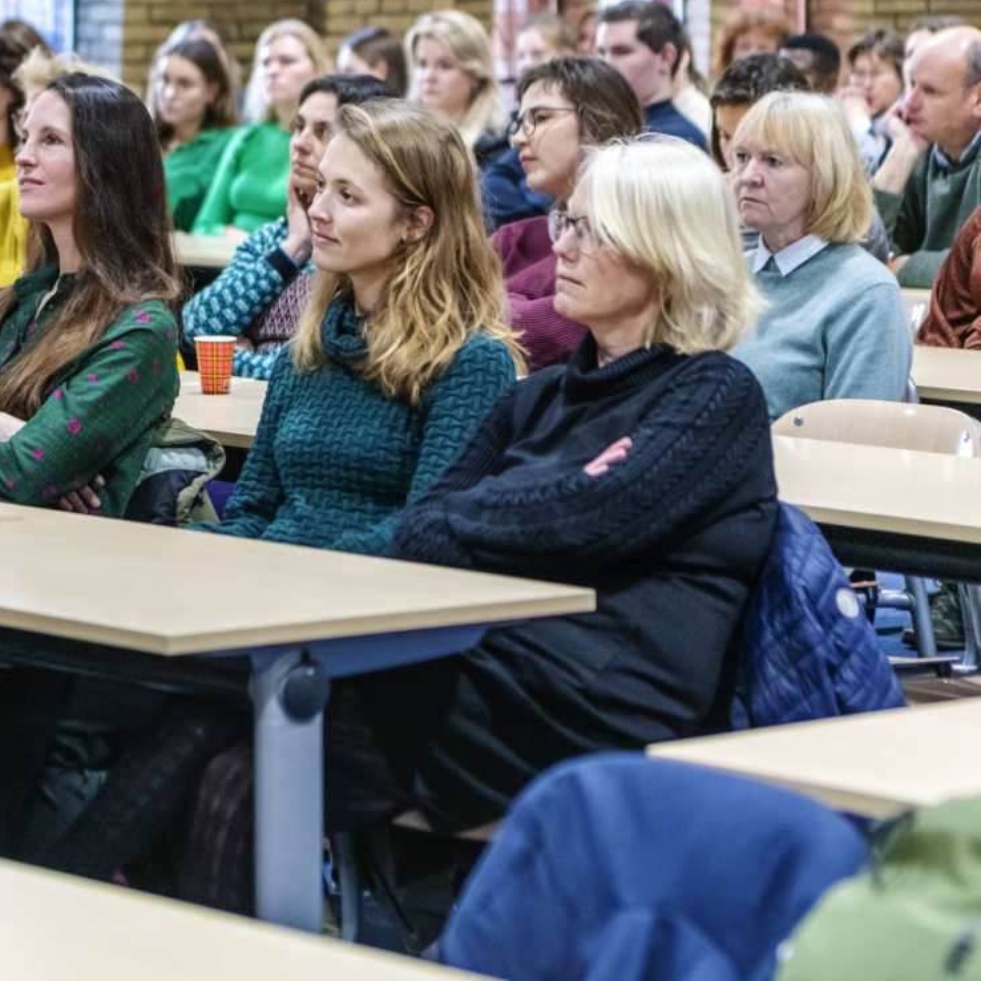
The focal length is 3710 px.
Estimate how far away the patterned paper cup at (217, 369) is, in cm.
771.5
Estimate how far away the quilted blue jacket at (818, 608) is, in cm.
491.8
